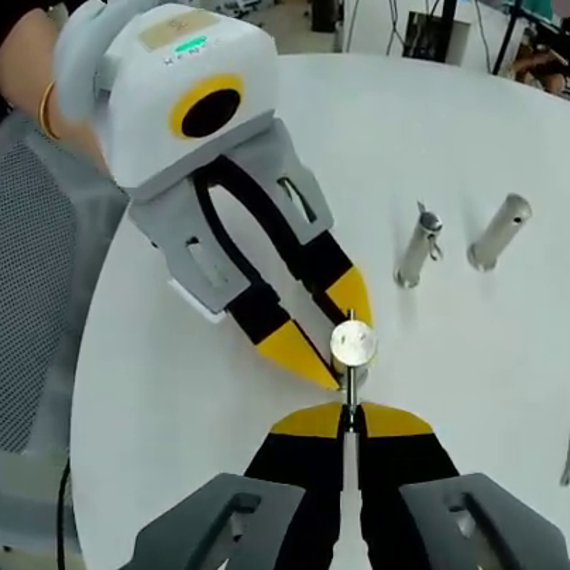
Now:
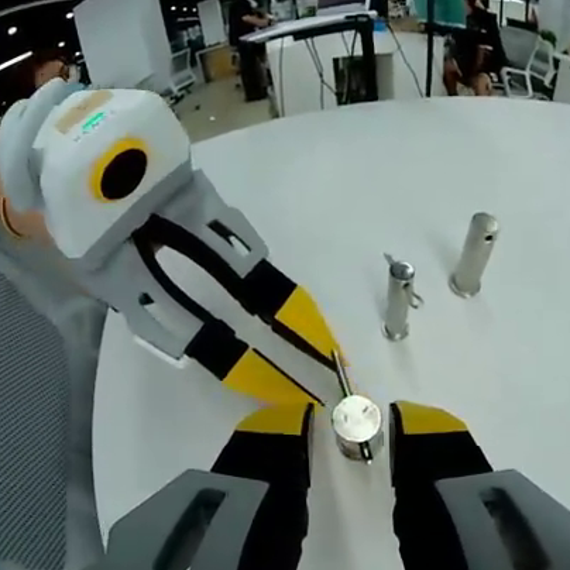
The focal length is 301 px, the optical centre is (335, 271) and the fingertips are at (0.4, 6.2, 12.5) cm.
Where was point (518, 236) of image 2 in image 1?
[544, 230]
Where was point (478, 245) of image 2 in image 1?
[505, 224]
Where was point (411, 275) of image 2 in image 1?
[438, 228]
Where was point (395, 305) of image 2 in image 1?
[415, 252]
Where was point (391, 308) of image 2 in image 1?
[410, 253]
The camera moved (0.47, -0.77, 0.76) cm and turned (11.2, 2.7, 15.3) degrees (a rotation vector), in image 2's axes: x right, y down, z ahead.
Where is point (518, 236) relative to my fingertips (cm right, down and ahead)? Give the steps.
Match in image 1: (544, 230)
Lens distortion: too large to triangulate
Depth: about 24.6 cm
Right of the camera: about 17.4 cm
Down from the camera: about -3.4 cm
From the fingertips = (right, down, depth) - fingertips = (17.4, -3.4, 24.6) - (0.4, 6.2, 12.5) = (17.0, -9.6, 12.1) cm
Between the fingers? no
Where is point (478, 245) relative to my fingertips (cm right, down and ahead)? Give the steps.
Match in image 1: (505, 224)
Lens distortion: too large to triangulate
Depth: about 17.4 cm
Right of the camera: about 9.0 cm
Down from the camera: about -1.7 cm
From the fingertips = (right, down, depth) - fingertips = (9.0, -1.7, 17.4) - (0.4, 6.2, 12.5) = (8.6, -7.9, 4.9) cm
Between the fingers? no
